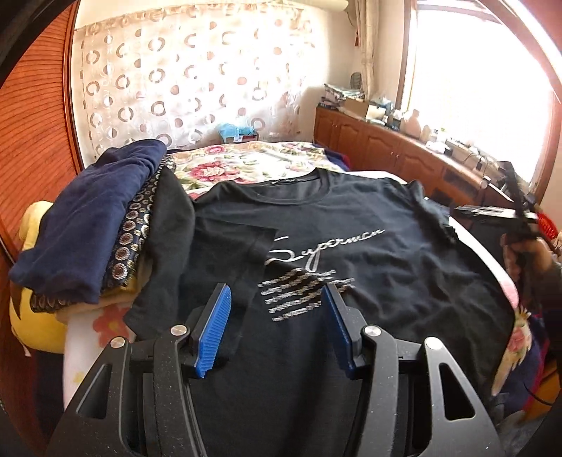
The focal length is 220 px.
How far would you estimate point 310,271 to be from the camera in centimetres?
22.6

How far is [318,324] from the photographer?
18.1 centimetres

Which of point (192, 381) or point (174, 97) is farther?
point (174, 97)

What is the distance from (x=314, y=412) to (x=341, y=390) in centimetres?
2.7

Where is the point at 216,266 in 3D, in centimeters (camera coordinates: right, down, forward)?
(-6.3, 3.2, 22.4)

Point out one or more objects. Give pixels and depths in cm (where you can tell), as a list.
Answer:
- black T-shirt [368,253]: 25.2 cm
- wooden wall [32,140]

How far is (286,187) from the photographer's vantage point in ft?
1.222

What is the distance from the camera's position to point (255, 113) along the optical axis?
5.785 feet

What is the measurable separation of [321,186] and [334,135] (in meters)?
1.726

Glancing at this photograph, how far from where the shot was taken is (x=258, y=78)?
154.7 cm

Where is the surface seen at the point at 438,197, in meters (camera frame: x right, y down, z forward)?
(0.999, -0.240, 1.041)

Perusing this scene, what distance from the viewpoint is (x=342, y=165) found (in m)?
1.200

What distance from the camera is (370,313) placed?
0.186 m

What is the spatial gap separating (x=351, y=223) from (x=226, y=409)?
277mm

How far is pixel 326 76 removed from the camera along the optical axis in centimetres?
170.7

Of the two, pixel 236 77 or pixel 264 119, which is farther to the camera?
pixel 264 119

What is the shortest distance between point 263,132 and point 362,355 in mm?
2108

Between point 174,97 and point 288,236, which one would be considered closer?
point 288,236
